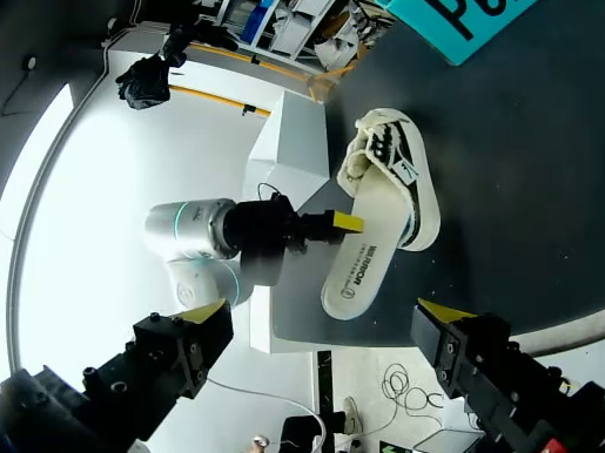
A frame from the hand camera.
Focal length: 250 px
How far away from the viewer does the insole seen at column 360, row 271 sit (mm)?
279
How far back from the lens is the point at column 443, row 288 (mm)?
268
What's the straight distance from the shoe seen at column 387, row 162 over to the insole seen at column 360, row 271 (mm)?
142
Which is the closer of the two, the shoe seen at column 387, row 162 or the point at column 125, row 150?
shoe seen at column 387, row 162
